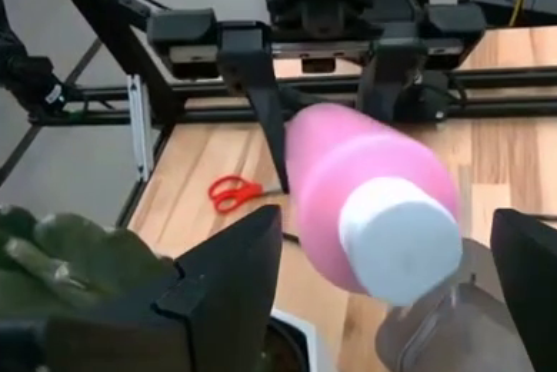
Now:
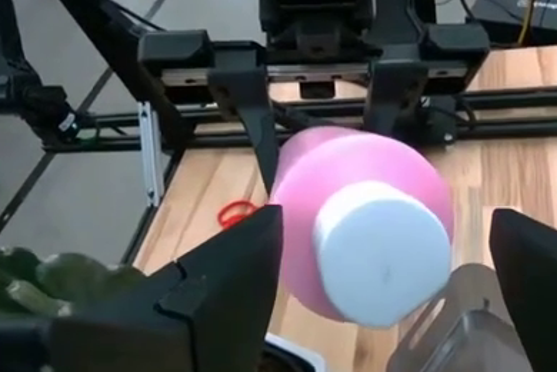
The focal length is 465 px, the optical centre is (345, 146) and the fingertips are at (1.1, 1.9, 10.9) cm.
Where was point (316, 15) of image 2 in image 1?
out of view
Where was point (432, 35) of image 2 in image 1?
[431, 16]
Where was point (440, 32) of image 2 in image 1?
[439, 13]
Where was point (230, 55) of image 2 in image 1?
[237, 34]
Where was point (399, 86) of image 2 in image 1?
[400, 66]
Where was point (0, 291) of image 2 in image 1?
out of view
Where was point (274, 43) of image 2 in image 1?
[278, 22]
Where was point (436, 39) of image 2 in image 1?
[435, 20]
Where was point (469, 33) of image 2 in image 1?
[466, 15]
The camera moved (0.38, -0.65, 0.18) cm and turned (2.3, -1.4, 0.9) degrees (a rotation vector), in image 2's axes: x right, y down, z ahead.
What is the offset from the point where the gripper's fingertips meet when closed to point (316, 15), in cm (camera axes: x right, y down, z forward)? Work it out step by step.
Same point in image 1: out of view, so can't triangulate
Estimated depth ≈ 23.4 cm
Right of the camera = (x - centre x) × depth / focal length = (316 - 345) × 23.4 / 465 = -1.5 cm
Down from the camera = (y - centre y) × depth / focal length = (15 - 146) × 23.4 / 465 = -6.6 cm
Offset = (right, down, depth) - fingertips = (-1.5, -6.6, 23.4) - (1.1, 1.9, 10.9) = (-2.6, -8.5, 12.5) cm
If I closed now, would that point be between the fingertips? no
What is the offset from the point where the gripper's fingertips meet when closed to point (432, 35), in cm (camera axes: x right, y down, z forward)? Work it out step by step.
Same point in image 1: (431, 16)
Lens distortion: small
With the camera's turn undone = (431, 16) rotated by (-2.3, 1.4, -0.9) degrees = (440, 34)
Disparity in x = 440 - 432 = 8 px, too small to triangulate
Estimated depth ≈ 24.3 cm
Right of the camera = (x - centre x) × depth / focal length = (432 - 345) × 24.3 / 465 = 4.5 cm
Down from the camera = (y - centre y) × depth / focal length = (35 - 146) × 24.3 / 465 = -5.8 cm
Offset = (right, down, depth) - fingertips = (4.5, -5.8, 24.3) - (1.1, 1.9, 10.9) = (3.4, -7.7, 13.4) cm
If I closed now, would that point be between the fingertips? no
